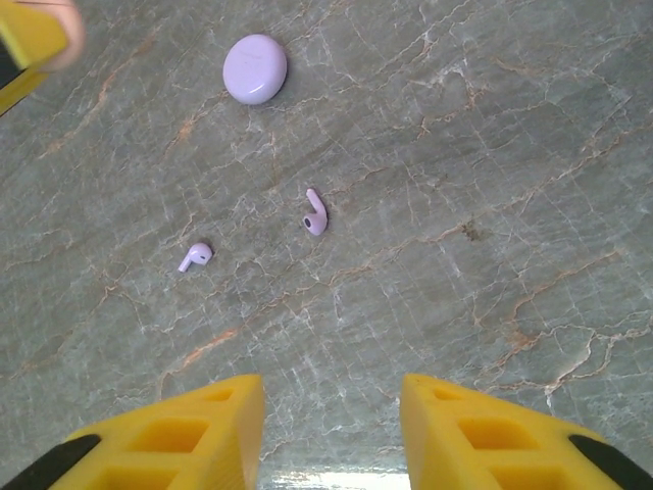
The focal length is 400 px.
1. Where should a highlight box go to cover the lilac earbud at (198, 254), right or left?
left
2. If you read the photo like a line of English text, does the lilac earbud at (198, 254) come before or after the middle?
before
